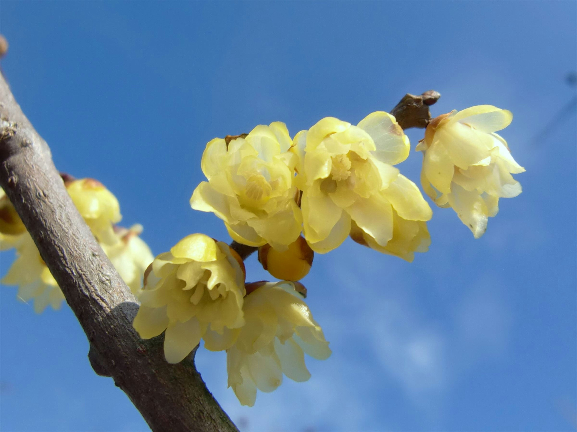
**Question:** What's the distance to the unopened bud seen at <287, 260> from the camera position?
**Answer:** Maybe 116 mm.

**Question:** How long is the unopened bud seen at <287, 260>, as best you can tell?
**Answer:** It measures roughly 10 mm.

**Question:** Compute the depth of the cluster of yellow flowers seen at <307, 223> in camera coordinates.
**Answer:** 108 mm from the camera.

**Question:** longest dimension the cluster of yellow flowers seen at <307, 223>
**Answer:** I'd guess 78 mm.

